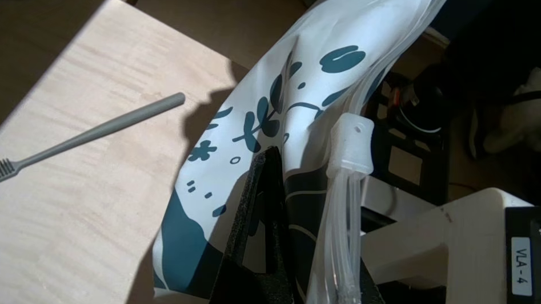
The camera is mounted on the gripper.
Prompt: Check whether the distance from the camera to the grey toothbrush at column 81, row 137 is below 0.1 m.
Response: no

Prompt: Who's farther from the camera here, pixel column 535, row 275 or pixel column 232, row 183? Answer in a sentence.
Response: Pixel column 535, row 275 is the farther one.

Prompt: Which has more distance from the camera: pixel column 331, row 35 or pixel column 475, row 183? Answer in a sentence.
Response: Pixel column 475, row 183 sits farther back.

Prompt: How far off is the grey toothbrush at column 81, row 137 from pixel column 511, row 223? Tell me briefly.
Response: Just about 0.334 m.

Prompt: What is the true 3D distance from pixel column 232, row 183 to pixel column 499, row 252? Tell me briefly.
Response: Straight line: 0.228 m.

